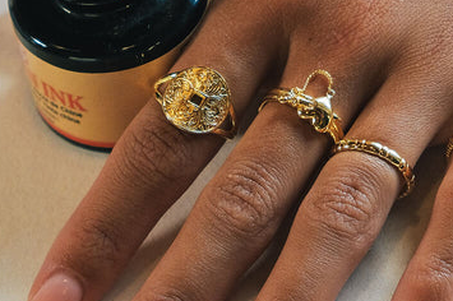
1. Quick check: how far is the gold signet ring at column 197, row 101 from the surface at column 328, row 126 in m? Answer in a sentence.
I'd say 0.032 metres.
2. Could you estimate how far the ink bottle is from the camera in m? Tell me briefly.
0.304 metres or so.
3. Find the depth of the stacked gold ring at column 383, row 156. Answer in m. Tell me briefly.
Approximately 0.317 metres.
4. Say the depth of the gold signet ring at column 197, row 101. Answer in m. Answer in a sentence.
Its depth is about 0.317 metres.
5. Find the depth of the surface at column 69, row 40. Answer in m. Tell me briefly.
0.305 metres or so.
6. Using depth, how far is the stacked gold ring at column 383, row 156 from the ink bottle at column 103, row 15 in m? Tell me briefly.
Around 0.073 metres, point to point.
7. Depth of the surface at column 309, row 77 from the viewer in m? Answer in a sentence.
It's about 0.327 metres away.
